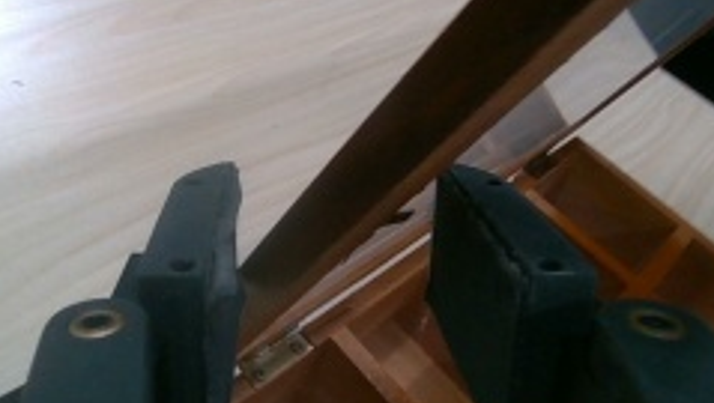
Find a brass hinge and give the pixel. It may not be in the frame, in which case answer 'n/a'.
(273, 356)
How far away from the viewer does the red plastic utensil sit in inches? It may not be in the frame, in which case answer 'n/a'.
n/a
